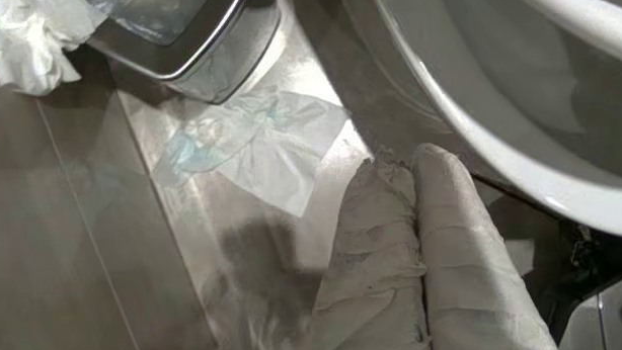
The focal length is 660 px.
<question>Going by depth from the camera, is pixel (564, 7) the nearer one relative to pixel (218, 275)?</question>
<answer>yes</answer>
<question>What's the camera depth reading for pixel (575, 259) in centimeters? A rough figure will do. Reply in plain English.</question>
<answer>That's 72 cm.</answer>
<question>I wonder if pixel (45, 107) is further away from the camera than pixel (288, 146).</question>
<answer>no</answer>
<question>how far apart pixel (288, 146) and pixel (564, 7)
[centimeters] A rough figure will do. Reply in plain English.</question>
<answer>61 cm or so.</answer>
<question>Give me the depth of pixel (235, 208). [centimeters] A rough figure will do. Reply in plain English.</question>
<answer>It's roughly 89 cm from the lens.</answer>
<question>How far does pixel (579, 271) sit from pixel (218, 275) in centimeters? A rough figure will do. Reply in plain English.</question>
<answer>The distance is about 47 cm.</answer>
